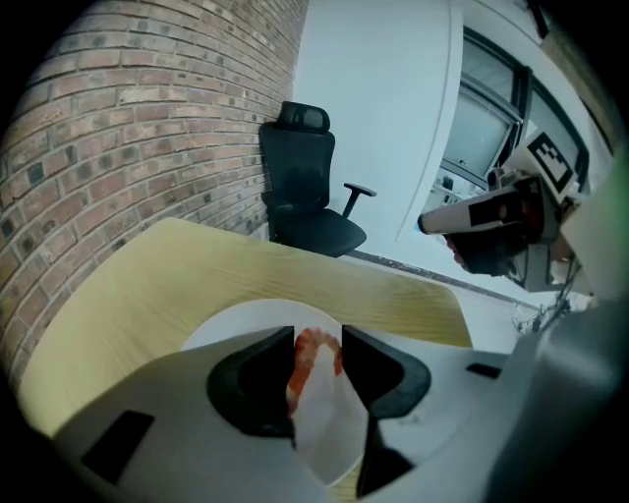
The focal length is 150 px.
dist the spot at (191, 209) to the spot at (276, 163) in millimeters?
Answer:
~528 millimetres
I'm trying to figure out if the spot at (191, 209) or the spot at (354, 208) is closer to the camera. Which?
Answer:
the spot at (191, 209)
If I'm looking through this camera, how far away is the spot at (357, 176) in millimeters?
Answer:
~1059 millimetres
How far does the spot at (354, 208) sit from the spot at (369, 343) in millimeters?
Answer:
~1262 millimetres
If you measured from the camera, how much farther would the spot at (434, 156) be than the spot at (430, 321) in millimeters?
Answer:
~642 millimetres
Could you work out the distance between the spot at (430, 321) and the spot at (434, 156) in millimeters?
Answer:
~1228 millimetres
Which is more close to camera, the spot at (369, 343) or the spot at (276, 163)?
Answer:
the spot at (369, 343)
